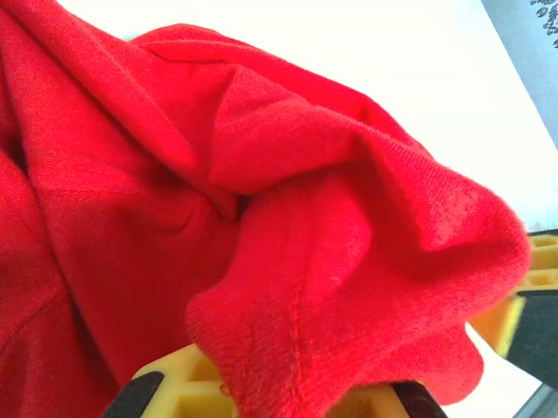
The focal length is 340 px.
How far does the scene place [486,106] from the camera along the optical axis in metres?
0.446

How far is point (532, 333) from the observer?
0.505 feet

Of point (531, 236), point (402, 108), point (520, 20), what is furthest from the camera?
point (520, 20)

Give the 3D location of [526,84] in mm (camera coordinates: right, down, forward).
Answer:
(407, -206, 545)

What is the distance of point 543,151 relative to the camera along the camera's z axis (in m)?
0.486

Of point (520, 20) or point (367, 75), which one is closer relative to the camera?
point (367, 75)

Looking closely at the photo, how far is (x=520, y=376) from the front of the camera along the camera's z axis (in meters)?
0.307

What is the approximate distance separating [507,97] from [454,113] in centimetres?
15.8

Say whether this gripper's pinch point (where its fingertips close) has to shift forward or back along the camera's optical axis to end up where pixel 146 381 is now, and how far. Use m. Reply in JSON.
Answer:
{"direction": "back", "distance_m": 0.033}

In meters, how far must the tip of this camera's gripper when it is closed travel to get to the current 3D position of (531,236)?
0.186

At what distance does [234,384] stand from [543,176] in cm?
55.5

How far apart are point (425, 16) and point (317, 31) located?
0.213m

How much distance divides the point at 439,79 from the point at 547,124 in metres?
0.251

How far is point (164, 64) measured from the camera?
0.533ft

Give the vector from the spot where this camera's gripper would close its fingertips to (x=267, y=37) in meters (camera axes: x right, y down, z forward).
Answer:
(-0.006, -0.184, 0.199)

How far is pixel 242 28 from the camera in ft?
0.928

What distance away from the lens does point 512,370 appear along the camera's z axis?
0.304 m

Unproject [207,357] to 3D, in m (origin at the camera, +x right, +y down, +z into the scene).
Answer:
(-0.013, 0.029, 0.069)

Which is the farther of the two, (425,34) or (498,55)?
(498,55)

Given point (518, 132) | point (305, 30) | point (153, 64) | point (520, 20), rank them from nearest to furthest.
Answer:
1. point (153, 64)
2. point (305, 30)
3. point (518, 132)
4. point (520, 20)

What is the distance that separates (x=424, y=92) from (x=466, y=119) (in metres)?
0.073

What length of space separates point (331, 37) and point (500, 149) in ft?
0.861

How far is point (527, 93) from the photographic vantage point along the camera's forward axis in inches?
20.75

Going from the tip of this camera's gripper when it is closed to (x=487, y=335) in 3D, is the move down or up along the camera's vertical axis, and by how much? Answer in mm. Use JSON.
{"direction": "down", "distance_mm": 27}

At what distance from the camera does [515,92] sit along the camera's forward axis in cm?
50.6

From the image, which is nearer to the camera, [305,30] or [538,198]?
[305,30]

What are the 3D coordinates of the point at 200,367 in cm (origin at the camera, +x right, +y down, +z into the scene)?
(-1.5, 3.2, 7.0)
